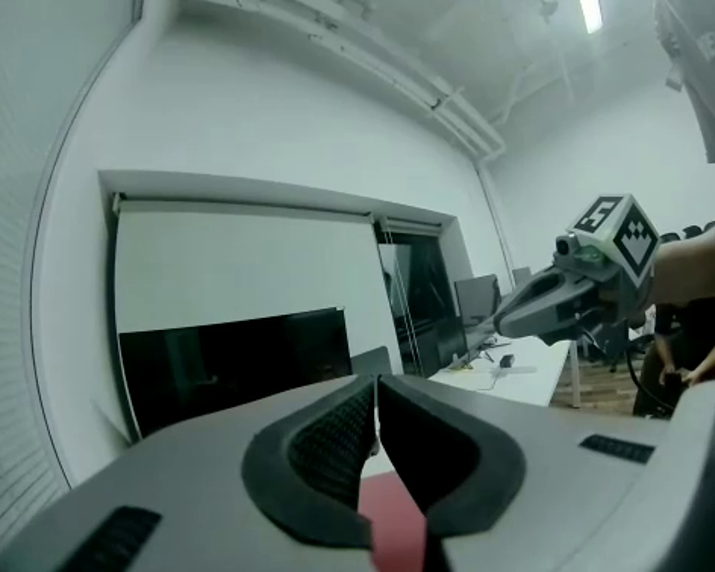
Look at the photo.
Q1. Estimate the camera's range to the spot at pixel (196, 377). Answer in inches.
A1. 19.9 inches

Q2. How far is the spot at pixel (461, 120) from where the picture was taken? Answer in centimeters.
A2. 189.2 centimeters

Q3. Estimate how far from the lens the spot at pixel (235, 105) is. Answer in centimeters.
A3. 85.9 centimeters

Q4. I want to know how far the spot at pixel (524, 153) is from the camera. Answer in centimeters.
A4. 232.1 centimeters

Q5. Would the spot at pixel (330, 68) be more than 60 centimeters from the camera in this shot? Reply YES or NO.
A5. YES

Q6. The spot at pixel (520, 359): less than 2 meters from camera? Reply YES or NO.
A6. YES

